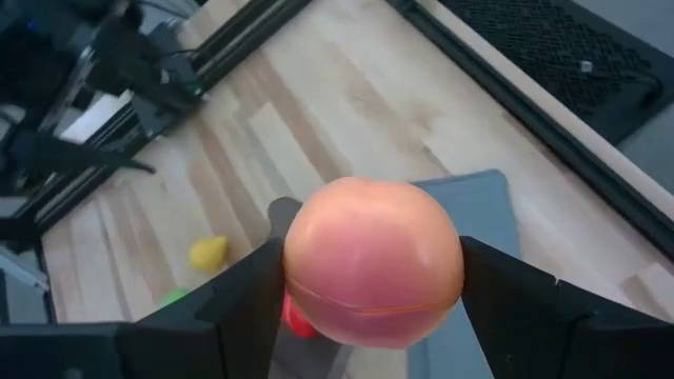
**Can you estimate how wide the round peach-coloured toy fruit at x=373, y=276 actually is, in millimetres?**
49mm

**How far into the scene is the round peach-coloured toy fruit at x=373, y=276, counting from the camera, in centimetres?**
8.2cm

